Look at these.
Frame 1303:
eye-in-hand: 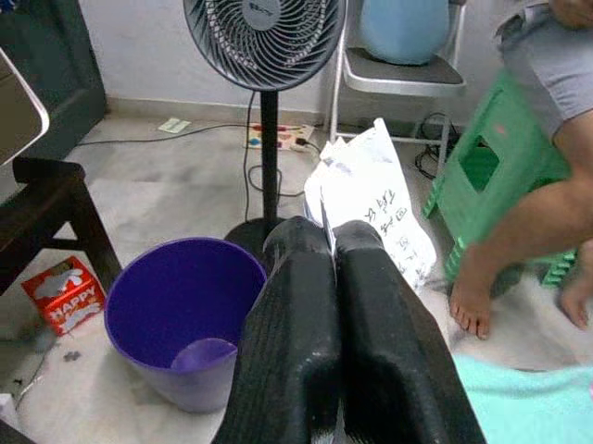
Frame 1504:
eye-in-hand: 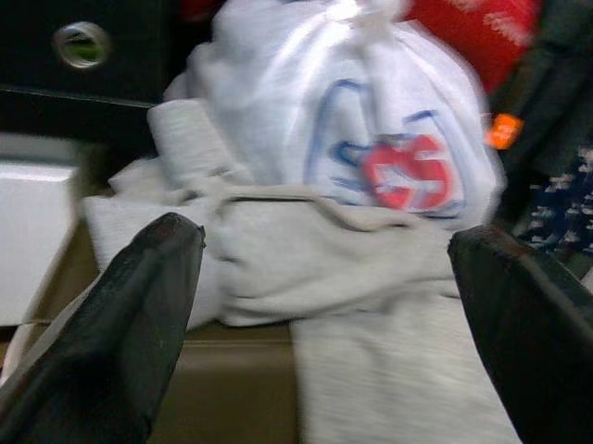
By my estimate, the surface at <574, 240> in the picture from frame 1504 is 96.0 cm from the camera.
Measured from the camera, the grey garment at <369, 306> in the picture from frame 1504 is 23.2 cm away.
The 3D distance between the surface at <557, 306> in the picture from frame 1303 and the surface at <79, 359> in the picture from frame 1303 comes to 121.4 cm.
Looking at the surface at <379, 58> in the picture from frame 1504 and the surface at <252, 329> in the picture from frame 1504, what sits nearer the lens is the surface at <252, 329> in the picture from frame 1504.
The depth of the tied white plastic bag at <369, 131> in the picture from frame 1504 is 28.7 cm.
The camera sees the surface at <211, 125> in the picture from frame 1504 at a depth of 25.3 cm.
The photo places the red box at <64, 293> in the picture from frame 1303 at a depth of 85.4 cm.
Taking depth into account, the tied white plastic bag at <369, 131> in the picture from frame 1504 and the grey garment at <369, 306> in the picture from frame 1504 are 13.4 cm apart.
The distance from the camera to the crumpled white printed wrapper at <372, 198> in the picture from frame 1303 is 11.0 cm.
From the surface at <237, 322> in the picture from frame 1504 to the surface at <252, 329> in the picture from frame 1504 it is 1.5 cm.
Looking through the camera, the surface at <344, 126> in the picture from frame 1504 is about 28.7 cm away.
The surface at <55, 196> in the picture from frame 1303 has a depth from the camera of 62.0 cm.
